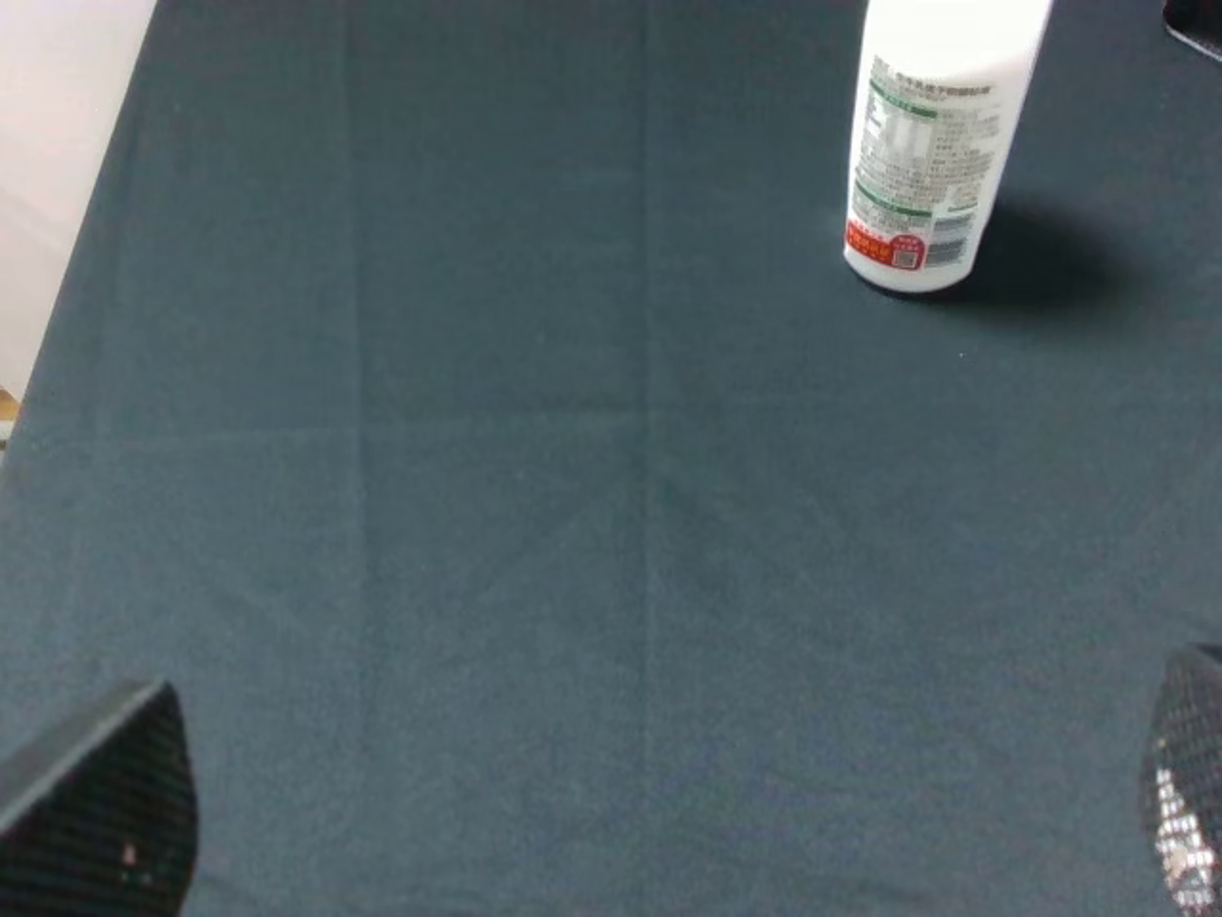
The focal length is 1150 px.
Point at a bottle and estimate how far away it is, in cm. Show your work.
Pixel: (948, 65)
Opposite edges: (851, 131), (1009, 150)
Apparent size = √((1009 - 851)² + (150 - 131)²) = 159 px
Physical size ≈ 4.9 cm
Depth = focal length · physical size / apparent size = 1150 · 4.9 / 159 = 35.4 cm
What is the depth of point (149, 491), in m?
0.389
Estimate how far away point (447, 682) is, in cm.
35.1
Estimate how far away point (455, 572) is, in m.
0.369
